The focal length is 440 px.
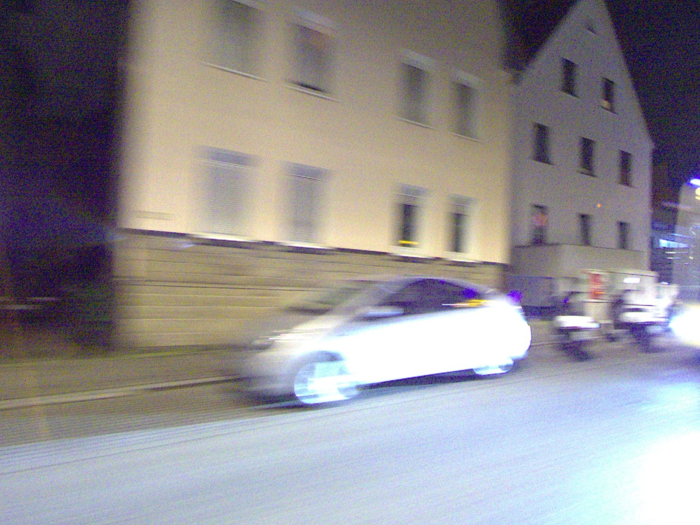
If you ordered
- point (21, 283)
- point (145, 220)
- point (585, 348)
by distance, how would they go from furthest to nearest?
1. point (21, 283)
2. point (585, 348)
3. point (145, 220)

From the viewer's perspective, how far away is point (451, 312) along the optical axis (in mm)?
6021

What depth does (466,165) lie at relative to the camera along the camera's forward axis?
1148cm

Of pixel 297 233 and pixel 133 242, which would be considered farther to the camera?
pixel 297 233

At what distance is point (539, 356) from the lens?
789cm

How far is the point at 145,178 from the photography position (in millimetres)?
7609

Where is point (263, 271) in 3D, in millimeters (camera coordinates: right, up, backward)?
(-1706, -163, -8714)

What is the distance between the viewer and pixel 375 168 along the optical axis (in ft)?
32.9

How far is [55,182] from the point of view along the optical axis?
70.6 ft

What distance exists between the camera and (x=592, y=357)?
25.5 feet

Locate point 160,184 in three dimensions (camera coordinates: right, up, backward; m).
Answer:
(-3.28, 1.29, -7.69)

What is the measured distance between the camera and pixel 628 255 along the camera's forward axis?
1680cm

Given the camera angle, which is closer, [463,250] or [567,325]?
[567,325]

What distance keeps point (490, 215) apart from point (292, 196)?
5601 millimetres

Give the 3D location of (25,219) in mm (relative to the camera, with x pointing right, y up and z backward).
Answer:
(-15137, 1920, -20772)

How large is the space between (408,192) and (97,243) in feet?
45.7

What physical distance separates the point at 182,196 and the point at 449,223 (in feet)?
23.1

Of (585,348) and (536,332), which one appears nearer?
(585,348)

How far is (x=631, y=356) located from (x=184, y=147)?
8783 millimetres

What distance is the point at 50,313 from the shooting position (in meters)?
12.2

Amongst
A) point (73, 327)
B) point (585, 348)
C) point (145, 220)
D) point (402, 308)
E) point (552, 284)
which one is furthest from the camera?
point (552, 284)

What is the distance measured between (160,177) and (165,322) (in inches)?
95.3

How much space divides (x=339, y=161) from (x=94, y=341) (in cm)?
592
